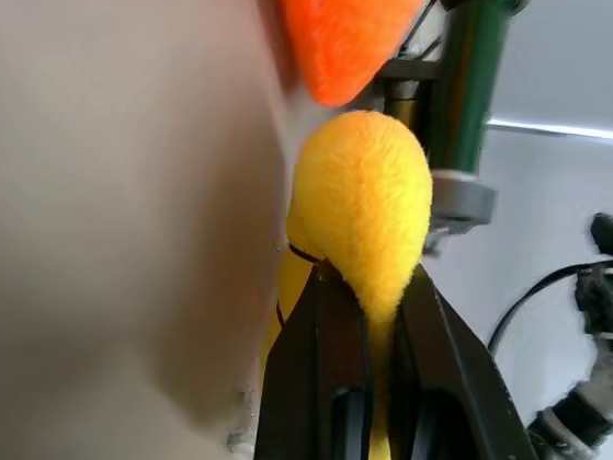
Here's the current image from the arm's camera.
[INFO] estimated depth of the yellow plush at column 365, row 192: 69 millimetres.
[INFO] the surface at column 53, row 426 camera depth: 72 millimetres.
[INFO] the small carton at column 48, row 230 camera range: Small carton not visible.
